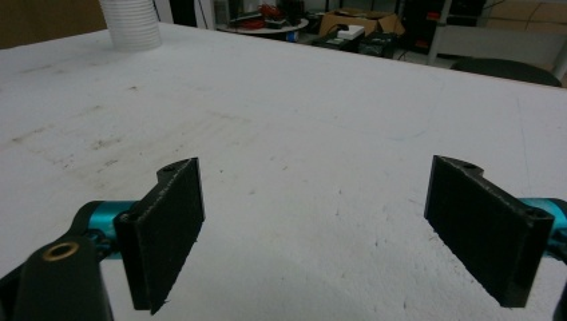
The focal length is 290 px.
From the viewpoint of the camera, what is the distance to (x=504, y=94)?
0.996 ft

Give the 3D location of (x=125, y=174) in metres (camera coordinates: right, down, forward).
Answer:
(-0.110, 0.010, 0.201)

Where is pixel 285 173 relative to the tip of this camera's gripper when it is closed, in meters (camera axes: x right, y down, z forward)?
(-0.007, 0.003, 0.089)

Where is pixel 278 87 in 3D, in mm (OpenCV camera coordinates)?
(-5, -80, 322)

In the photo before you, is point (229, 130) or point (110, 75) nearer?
point (229, 130)

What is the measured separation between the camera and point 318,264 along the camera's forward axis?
5.68 inches

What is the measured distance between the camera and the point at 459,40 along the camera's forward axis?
155.5cm

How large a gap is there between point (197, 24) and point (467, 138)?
1453mm

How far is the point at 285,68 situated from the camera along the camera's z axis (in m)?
0.369

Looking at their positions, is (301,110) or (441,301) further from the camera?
(301,110)

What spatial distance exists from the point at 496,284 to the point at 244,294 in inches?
3.83

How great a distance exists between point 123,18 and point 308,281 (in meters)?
0.438

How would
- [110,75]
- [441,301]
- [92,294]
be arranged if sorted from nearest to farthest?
1. [92,294]
2. [441,301]
3. [110,75]

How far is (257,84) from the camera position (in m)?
0.327

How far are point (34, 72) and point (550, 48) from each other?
1977mm

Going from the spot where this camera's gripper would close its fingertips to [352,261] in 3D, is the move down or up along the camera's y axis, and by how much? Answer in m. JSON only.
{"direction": "down", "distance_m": 0.044}

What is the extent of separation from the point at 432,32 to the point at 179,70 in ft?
8.543

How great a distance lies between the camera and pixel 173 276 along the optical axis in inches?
3.06

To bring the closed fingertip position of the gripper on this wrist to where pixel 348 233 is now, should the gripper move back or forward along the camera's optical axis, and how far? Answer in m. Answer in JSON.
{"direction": "forward", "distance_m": 0.047}

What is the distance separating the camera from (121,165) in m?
0.209

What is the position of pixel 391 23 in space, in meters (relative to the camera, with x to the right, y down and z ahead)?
(0.873, -1.105, 2.339)

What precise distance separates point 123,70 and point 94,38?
0.656ft

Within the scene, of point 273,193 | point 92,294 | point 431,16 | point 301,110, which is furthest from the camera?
point 431,16

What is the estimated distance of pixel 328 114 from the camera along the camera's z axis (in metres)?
0.269

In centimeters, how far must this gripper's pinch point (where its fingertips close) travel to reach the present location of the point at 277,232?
6.0

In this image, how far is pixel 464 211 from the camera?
0.083m

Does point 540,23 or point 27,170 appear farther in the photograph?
point 540,23
